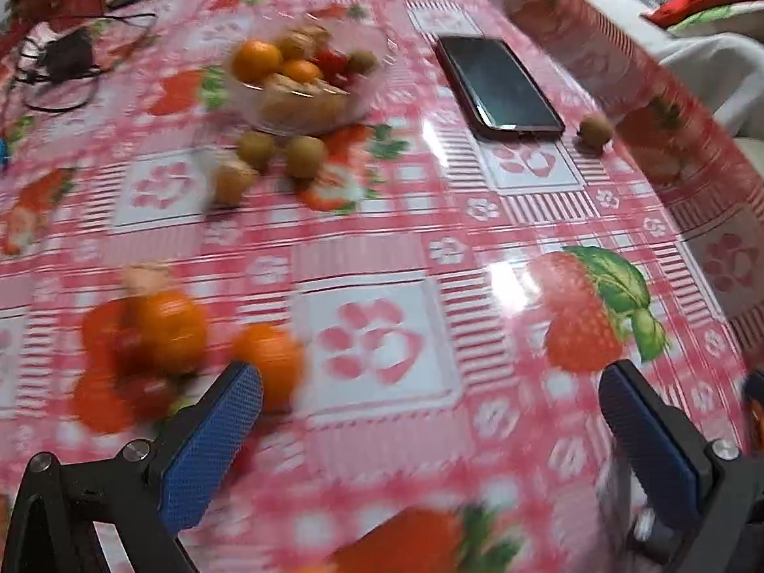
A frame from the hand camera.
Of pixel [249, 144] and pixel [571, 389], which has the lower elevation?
pixel [571, 389]
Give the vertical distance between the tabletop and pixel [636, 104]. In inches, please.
0.9
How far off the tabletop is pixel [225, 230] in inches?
0.0
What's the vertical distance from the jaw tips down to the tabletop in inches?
2.0
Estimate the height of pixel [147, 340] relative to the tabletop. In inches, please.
0.9
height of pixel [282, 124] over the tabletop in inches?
0.7
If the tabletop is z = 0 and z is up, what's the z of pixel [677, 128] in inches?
1.4
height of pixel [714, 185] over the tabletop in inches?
1.2
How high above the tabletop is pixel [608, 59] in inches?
1.2
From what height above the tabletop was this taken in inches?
6.9
